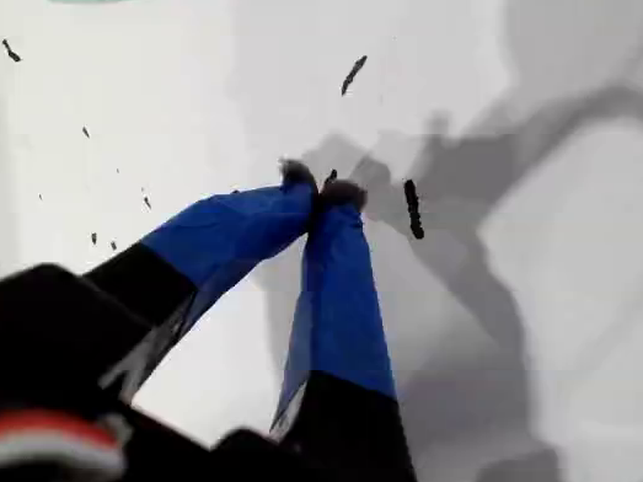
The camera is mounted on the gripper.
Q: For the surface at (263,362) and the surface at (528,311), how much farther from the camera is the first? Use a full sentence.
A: The extra depth of the surface at (263,362) over the surface at (528,311) is 42 mm.
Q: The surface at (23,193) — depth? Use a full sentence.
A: The distance between the lens and the surface at (23,193) is 247 mm.
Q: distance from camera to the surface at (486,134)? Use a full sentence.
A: In camera coordinates, the surface at (486,134) has a depth of 167 mm.
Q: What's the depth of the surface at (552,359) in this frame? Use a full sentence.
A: From where the picture was taken, the surface at (552,359) is about 172 mm away.
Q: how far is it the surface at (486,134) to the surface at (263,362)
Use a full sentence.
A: The real-world distance between the surface at (486,134) and the surface at (263,362) is approximately 109 mm.
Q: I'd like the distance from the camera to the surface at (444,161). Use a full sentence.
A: Relative to the camera, the surface at (444,161) sits at a depth of 173 mm.
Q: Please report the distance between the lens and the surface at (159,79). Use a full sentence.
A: In camera coordinates, the surface at (159,79) has a depth of 207 mm.
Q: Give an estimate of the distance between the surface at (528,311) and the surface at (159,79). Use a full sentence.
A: The straight-line distance between the surface at (528,311) and the surface at (159,79) is 141 mm.
